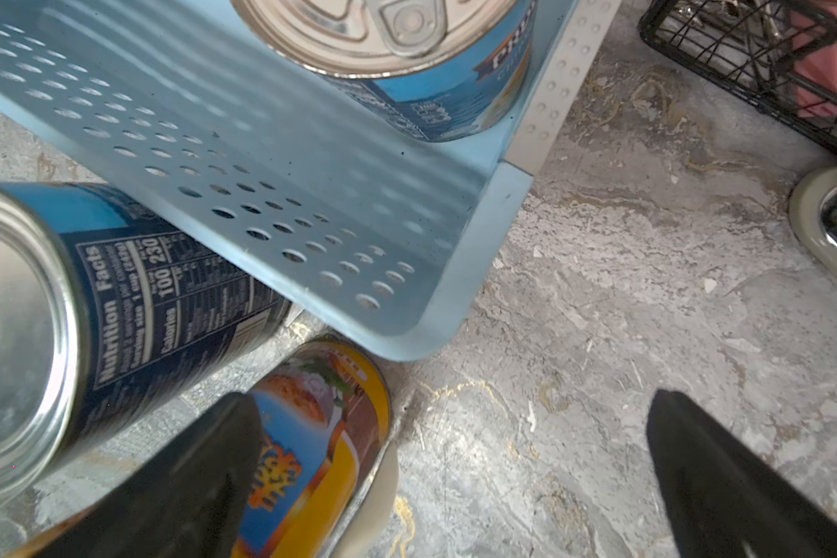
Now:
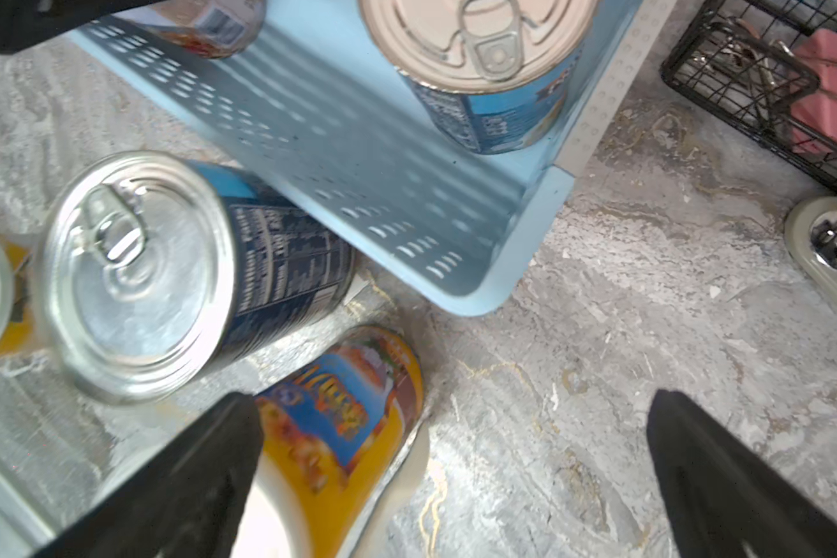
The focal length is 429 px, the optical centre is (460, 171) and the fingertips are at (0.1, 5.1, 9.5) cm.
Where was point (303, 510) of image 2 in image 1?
out of view
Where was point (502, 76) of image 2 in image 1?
[418, 50]
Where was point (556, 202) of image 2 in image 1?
[510, 206]
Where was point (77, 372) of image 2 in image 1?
out of view
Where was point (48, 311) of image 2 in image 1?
out of view
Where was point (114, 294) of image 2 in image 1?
out of view
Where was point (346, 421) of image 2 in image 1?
[267, 484]
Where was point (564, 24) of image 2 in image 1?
out of view
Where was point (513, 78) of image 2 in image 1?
[433, 52]
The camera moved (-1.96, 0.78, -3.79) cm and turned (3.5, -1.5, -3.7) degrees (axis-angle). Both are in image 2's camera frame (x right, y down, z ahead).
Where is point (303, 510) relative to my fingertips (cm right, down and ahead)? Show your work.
Same point in image 1: out of view, so can't triangulate
Depth by eye: about 12.4 cm
Right of the camera: about -4.5 cm
Down from the camera: about 9.2 cm
From the fingertips = (right, down, depth) - fingertips = (-4.5, 9.2, 12.4) - (0.1, 5.1, 9.5) = (-4.6, 4.1, 2.9) cm
Would closing now pinch that exact spot? no
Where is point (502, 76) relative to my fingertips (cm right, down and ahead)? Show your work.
Same point in image 1: (418, 50)
Lens distortion: small
Corrected for the turn = (418, 50) rotated by (-3.5, 1.5, 3.7) degrees = (437, 76)
Disparity in x = 437 - 502 = -65 px
Pixels from centre = 437 - 460 = -23 px
Depth = (focal length * move right - pixels from centre * move ahead) / disparity = (429 * (-1.96) - (-23) * (-3.79)) / (-65) = (-840.84 - 87.17) / (-65) = -928.01 / (-65) = 14.3 cm
Right of the camera: about 1.4 cm
Down from the camera: about -2.9 cm
From the fingertips = (right, down, depth) - fingertips = (1.4, -2.9, 14.3) - (0.1, 5.1, 9.5) = (1.3, -8.0, 4.8) cm
Would closing now pinch that exact spot? no
